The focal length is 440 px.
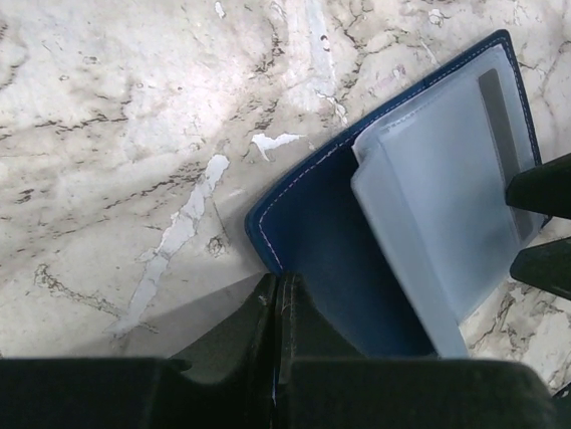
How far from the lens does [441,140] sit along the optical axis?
0.582 ft

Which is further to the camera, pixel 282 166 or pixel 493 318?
pixel 493 318

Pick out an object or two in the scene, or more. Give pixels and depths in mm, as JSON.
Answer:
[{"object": "navy cover", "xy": [323, 253], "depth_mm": 153}]

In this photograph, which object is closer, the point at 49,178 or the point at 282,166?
the point at 49,178

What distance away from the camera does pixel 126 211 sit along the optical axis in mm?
129

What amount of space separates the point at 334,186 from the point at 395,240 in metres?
0.03

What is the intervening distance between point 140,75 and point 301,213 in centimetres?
6.5

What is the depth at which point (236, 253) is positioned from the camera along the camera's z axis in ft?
0.48

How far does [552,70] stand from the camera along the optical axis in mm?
231

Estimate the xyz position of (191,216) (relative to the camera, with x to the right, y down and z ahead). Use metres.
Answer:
(-0.030, 0.001, 0.138)

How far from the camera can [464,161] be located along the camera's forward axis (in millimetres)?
185

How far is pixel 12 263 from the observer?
0.12 meters

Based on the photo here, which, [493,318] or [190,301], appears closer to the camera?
[190,301]

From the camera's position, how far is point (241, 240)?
14.7 cm

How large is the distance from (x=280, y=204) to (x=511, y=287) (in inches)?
5.83

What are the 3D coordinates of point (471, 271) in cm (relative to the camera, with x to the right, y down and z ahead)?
(8.3, 2.6, 19.0)

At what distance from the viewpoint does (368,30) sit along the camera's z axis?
16.9cm

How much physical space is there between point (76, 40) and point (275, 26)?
0.207ft
